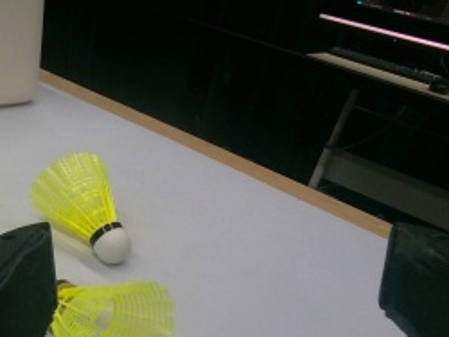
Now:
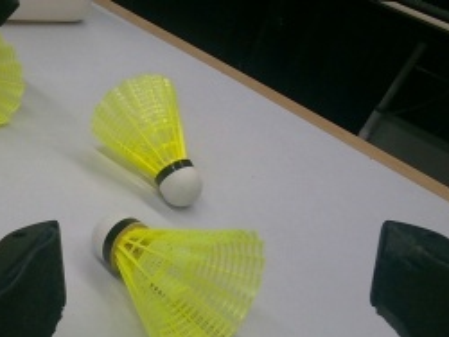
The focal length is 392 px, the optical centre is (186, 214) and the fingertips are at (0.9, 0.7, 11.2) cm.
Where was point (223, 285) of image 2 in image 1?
[143, 329]
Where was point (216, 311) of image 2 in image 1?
out of view
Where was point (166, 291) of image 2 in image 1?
out of view
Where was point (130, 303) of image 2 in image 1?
out of view
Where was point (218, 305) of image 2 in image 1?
out of view
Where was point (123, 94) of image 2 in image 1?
[54, 172]
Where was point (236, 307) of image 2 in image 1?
out of view
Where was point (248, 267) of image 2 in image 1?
[161, 312]
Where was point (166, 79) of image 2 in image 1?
[94, 154]
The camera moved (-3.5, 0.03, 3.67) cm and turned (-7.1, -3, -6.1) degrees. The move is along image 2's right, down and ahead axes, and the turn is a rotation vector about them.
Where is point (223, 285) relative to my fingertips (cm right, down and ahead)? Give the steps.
Same point in image 1: (143, 329)
Lens distortion: small
Corrected for the turn = (143, 329) rotated by (7.1, 3, 6.1) degrees = (155, 274)
Disparity in x = 155 − 223 = -68 px
Pixels from centre = 155 − 186 = -31 px
Depth = (focal length × move right − pixels from centre × move ahead) / disparity = (392 × (-3.5) − (-31) × 3.67) / (-68) = (-1372 − (-113.77)) / (-68) = -1258.23 / (-68) = 18.5 cm
Right of the camera = (x − centre x) × depth / focal length = (223 − 186) × 18.5 / 392 = 1.7 cm
Down from the camera = (y − centre y) × depth / focal length = (285 − 214) × 18.5 / 392 = 3.4 cm
Offset = (right, down, depth) − fingertips = (1.7, 3.4, 18.5) − (0.9, 0.7, 11.2) = (0.8, 2.7, 7.3) cm
Would the fingertips close on that exact spot? no
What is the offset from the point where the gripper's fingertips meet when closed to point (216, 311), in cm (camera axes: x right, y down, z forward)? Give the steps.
Same point in image 1: out of view, so can't triangulate
Depth by eye ≈ 18.6 cm
Right of the camera = (x − centre x) × depth / focal length = (216 − 186) × 18.6 / 392 = 1.4 cm
Down from the camera = (y − centre y) × depth / focal length = (311 − 214) × 18.6 / 392 = 4.6 cm
Offset = (right, down, depth) − fingertips = (1.4, 4.6, 18.6) − (0.9, 0.7, 11.2) = (0.5, 3.9, 7.4) cm
Would the fingertips close on that exact spot? no
